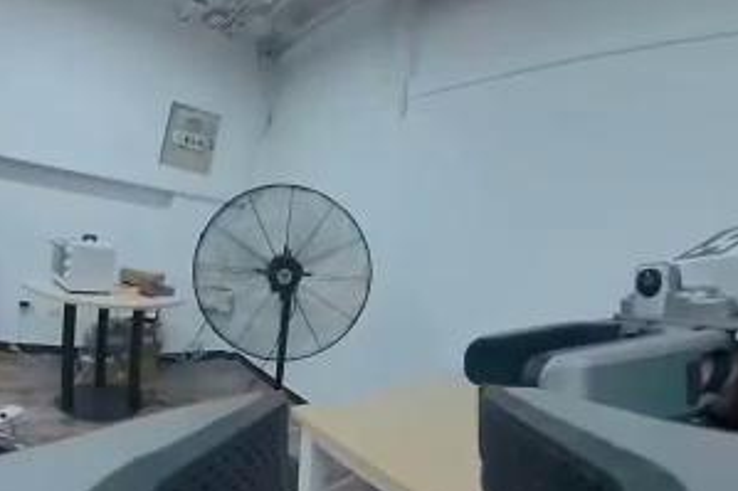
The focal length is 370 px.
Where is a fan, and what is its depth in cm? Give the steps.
Pixel: (282, 267)
Endpoints: (219, 210), (342, 334)
Apparent size = sqrt((342 - 219)**2 + (334 - 210)**2) = 175 px
True size ~ 79.8 cm
Distance = focal length * true size / apparent size = 370 * 79.8 / 175 = 168.7 cm
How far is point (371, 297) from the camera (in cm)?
228.8
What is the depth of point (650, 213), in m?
1.302
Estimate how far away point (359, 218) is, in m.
2.480
